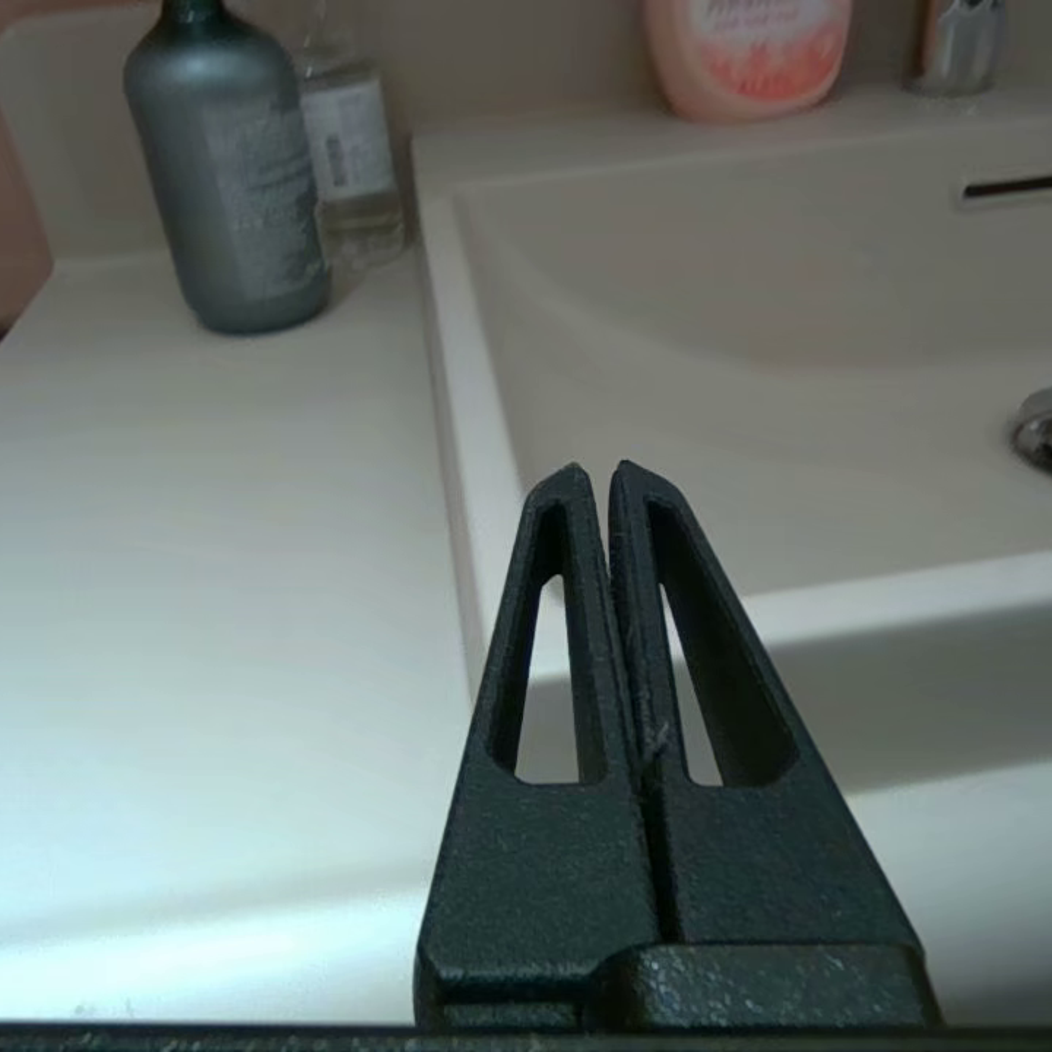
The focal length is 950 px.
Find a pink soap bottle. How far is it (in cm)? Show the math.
Pixel: (751, 53)
Edge pixels: (655, 61), (842, 61)
Apparent span = 842 - 655 = 187 px
Physical span: about 10.3 cm
Distance = focal length * physical span / apparent span = 950 * 10.3 / 187 = 52.3 cm
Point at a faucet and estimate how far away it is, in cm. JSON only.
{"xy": [946, 78], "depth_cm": 51.7}
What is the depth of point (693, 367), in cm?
50.0
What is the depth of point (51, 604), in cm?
32.2
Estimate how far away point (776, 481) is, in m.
0.434
